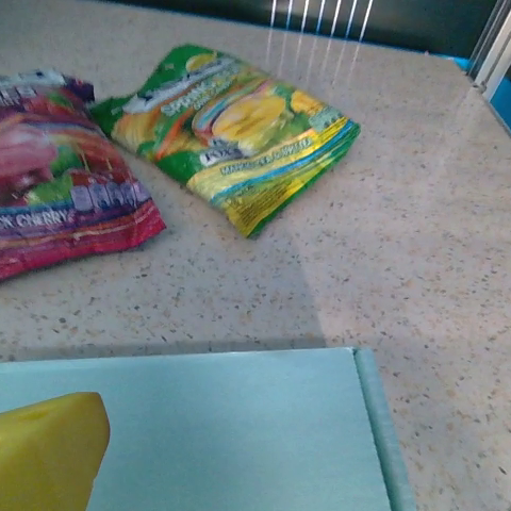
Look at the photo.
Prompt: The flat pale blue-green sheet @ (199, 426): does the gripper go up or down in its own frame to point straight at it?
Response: down

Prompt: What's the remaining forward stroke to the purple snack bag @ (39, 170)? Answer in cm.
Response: 12.7 centimetres

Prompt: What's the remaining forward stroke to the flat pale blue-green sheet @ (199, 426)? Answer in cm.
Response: 3.0 centimetres

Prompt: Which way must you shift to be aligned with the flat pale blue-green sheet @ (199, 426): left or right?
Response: left

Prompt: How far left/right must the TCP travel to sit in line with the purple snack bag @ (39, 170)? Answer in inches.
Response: 5.1 inches to the left

